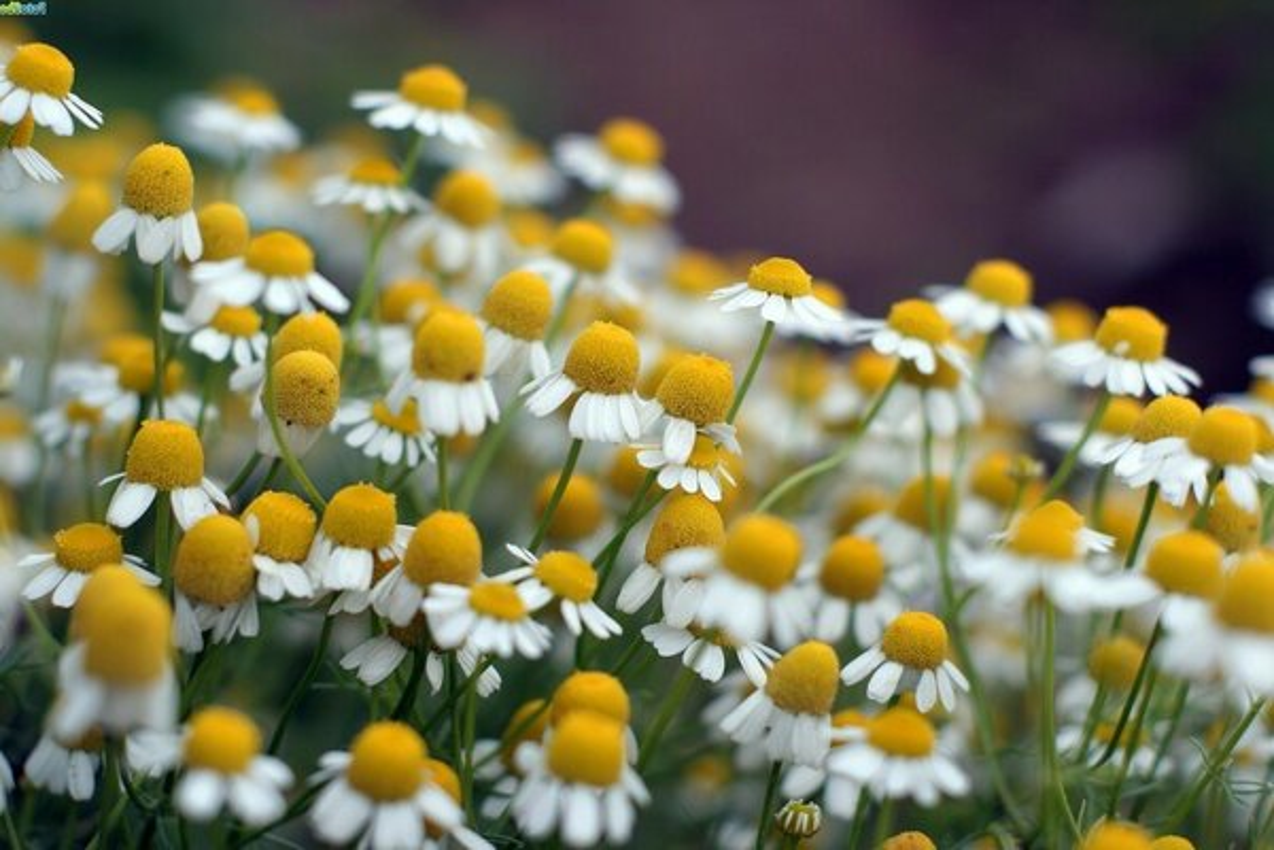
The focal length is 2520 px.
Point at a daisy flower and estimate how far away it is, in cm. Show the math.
Pixel: (215, 768)
Edge pixels: (130, 736), (285, 793)
Size in the image = √((285 - 130)² + (793 - 736)²) = 165 px
Actual size ≈ 1.6 cm
Distance = focal length · actual size / size in the image = 2520 · 1.6 / 165 = 24.4 cm
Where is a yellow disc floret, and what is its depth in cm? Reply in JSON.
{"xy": [805, 678], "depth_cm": 27.8}
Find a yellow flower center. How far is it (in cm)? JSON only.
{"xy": [128, 636], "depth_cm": 23.6}
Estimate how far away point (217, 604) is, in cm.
27.2
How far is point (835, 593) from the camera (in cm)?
33.4
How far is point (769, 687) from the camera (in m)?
0.28
